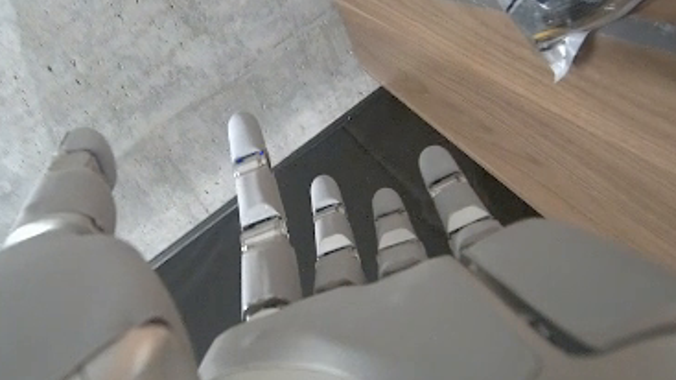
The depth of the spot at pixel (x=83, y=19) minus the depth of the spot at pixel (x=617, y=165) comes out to 38 centimetres.
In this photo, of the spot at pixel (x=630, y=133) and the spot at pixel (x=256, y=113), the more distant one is the spot at pixel (x=256, y=113).
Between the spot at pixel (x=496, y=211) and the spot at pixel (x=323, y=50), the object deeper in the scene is the spot at pixel (x=323, y=50).
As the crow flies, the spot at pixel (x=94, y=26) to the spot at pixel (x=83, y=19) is 2 centimetres.
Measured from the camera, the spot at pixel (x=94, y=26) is 76 centimetres away.
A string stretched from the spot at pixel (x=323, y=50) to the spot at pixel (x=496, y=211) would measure 54 centimetres.
